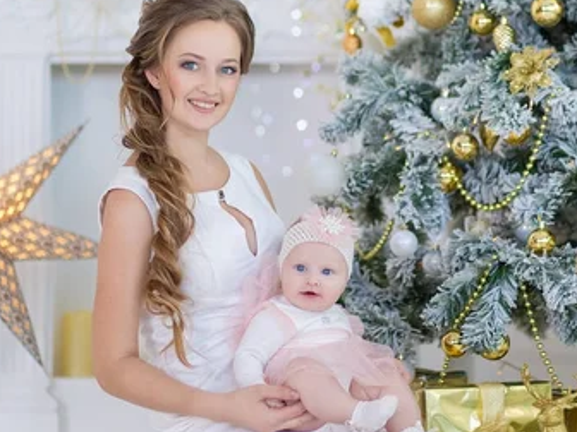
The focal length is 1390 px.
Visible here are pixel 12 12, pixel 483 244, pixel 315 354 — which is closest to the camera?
pixel 315 354

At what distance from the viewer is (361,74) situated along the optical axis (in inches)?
129

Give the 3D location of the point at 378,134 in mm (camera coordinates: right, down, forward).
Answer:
(211, -191, 3261)

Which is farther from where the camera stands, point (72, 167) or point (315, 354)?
point (72, 167)

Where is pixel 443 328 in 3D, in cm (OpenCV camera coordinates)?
(34, 25, 305)

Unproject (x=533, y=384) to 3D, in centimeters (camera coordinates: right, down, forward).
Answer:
(51, 35, 289)

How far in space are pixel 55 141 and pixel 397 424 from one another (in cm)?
179

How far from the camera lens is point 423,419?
2.86 m

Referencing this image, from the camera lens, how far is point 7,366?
402 cm

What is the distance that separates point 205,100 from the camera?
2.62 meters

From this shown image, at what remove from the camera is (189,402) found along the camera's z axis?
243 centimetres

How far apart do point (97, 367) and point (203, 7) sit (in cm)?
70

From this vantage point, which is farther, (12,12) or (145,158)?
(12,12)

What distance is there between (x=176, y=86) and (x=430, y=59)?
3.19 ft

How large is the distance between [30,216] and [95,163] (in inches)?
12.4

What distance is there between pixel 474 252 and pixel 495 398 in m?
0.33

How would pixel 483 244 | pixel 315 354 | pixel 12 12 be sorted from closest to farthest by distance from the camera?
pixel 315 354
pixel 483 244
pixel 12 12

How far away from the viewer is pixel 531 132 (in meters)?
3.01

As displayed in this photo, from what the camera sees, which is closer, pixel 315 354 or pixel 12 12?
pixel 315 354

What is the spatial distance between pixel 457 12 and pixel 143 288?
1.09m

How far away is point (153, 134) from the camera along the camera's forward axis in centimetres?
265

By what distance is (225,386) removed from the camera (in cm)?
258

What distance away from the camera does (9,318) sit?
3.73 m
